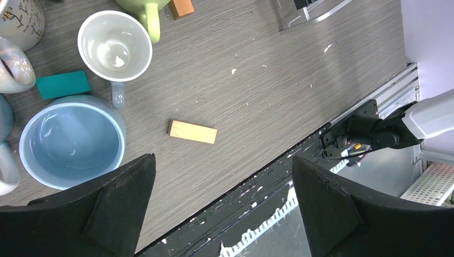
Query: For a person standing opposite the camera and facing it, which side of the wooden block at x=184, y=130 is the light blue cup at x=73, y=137 on from their point of view, right or left?
Result: Right
Query: Is it wrong to say that the light blue cup sits right of the wooden block at x=184, y=130 from the camera's point of view?
Result: Yes
